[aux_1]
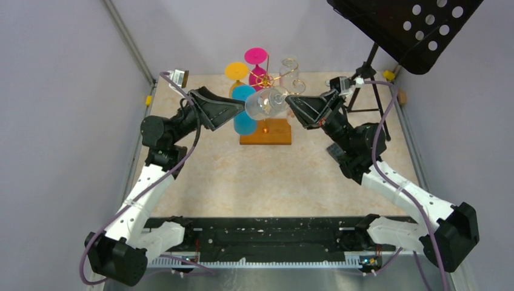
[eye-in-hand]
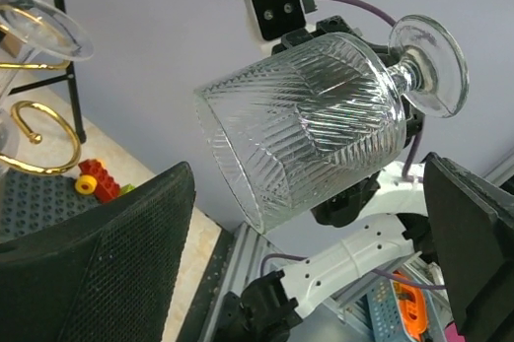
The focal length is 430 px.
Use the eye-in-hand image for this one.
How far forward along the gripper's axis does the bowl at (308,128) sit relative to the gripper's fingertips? 18 mm
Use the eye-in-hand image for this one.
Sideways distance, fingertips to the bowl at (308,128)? 2 mm left
